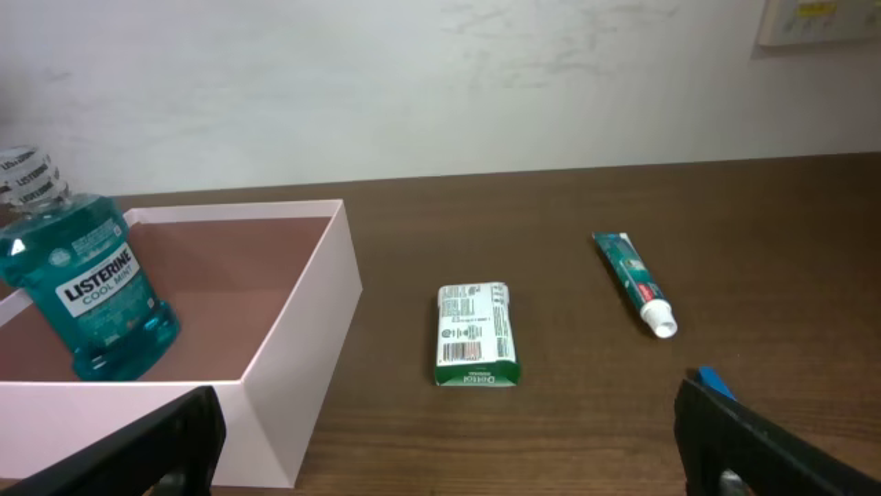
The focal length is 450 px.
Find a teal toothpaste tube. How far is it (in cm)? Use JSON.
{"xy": [613, 241], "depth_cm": 42.0}
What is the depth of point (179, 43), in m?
0.552
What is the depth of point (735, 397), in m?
0.283
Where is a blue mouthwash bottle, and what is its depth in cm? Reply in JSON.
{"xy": [69, 261], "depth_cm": 29.0}
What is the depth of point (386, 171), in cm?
62.9
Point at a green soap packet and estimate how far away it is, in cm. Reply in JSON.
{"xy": [475, 363], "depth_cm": 29.1}
